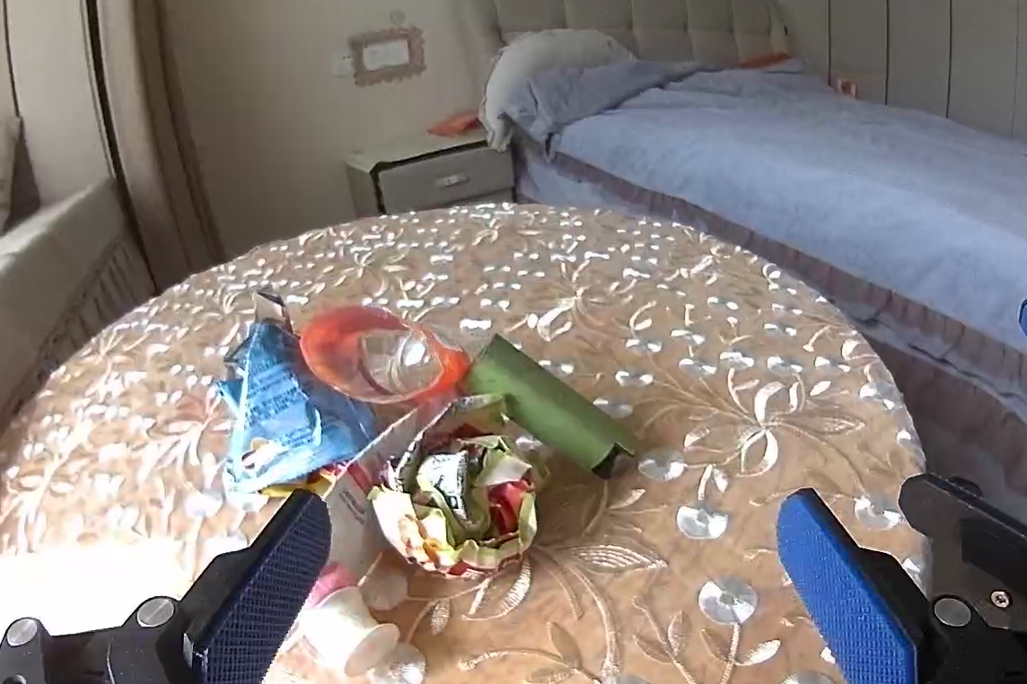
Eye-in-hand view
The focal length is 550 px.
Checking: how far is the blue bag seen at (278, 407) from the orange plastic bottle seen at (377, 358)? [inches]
~2.3 in.

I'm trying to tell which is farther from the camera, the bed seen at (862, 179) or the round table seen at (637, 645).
The bed.

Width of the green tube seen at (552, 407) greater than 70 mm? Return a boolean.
False

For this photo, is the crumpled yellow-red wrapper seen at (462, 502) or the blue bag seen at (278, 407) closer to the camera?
The crumpled yellow-red wrapper.

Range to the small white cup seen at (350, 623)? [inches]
~7.0 in.

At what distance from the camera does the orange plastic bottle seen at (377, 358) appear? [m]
~0.247 m.

